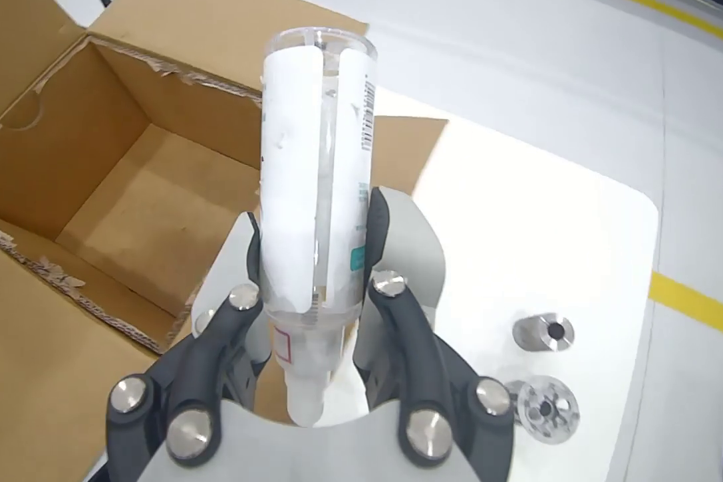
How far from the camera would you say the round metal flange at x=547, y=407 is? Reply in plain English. I'd say 28.5 cm.
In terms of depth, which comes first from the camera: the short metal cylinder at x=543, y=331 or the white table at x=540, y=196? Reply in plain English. It's the short metal cylinder.
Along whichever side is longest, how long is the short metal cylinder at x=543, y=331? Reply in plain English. Approximately 6.1 cm.
